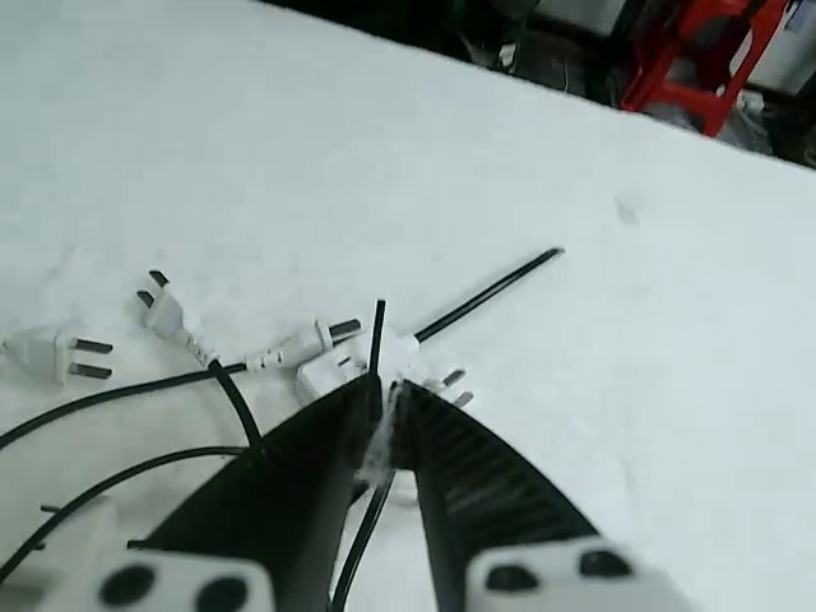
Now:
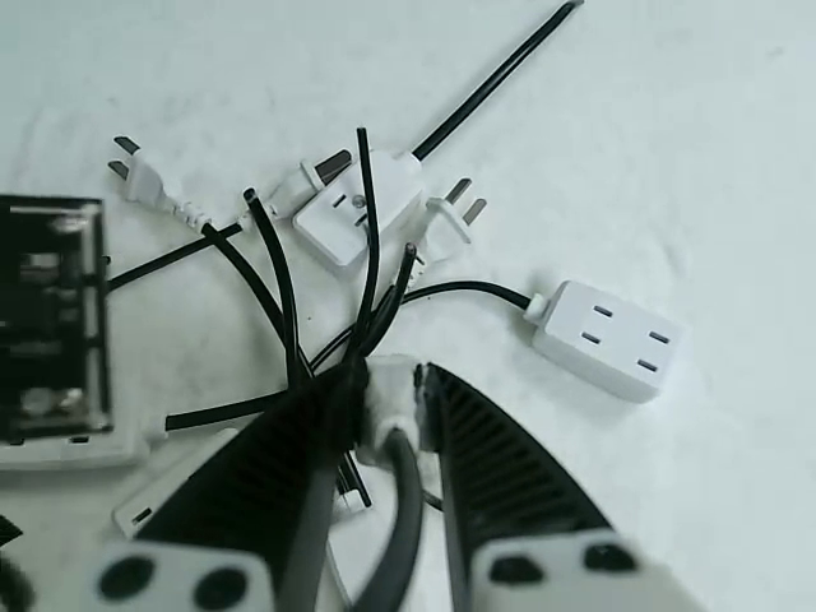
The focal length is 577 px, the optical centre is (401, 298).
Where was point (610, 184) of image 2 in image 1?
[579, 397]
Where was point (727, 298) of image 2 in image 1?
[679, 522]
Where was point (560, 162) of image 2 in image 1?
[537, 370]
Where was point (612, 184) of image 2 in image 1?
[581, 398]
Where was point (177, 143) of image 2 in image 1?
[205, 286]
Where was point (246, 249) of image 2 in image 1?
[246, 387]
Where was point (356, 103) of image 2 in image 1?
[369, 287]
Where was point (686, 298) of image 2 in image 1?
[643, 515]
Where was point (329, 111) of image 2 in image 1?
[345, 288]
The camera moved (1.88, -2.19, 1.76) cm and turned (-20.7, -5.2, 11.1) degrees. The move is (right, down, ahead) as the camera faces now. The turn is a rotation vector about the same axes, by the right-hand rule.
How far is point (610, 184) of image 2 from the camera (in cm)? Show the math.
Match in image 1: (579, 397)
Lens distortion: small
Corrected for the turn = (579, 397) rotated by (20.7, 5.2, -11.1) degrees = (637, 143)
Parallax in y = 143 − 184 = -41 px
Pixels from centre = 143 − 298 = -155 px
Depth = (focal length × move down − pixels from centre × move ahead) ÷ parallax = (577 × (-2.19) − (-155) × 1.76) ÷ (-41) = (-1263.63 − (-272.8)) ÷ (-41) = -990.83 ÷ (-41) = 24.2 cm
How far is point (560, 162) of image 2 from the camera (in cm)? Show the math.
Match in image 1: (537, 370)
Lens distortion: small
Corrected for the turn = (537, 370) rotated by (20.7, 5.2, -11.1) degrees = (590, 124)
Parallax in y = 124 − 162 = -38 px
Pixels from centre = 124 − 298 = -174 px
Depth = (focal length × move down − pixels from centre × move ahead) ÷ parallax = (577 × (-2.19) − (-174) × 1.76) ÷ (-38) = (-1263.63 − (-306.24)) ÷ (-38) = -957.39 ÷ (-38) = 25.2 cm
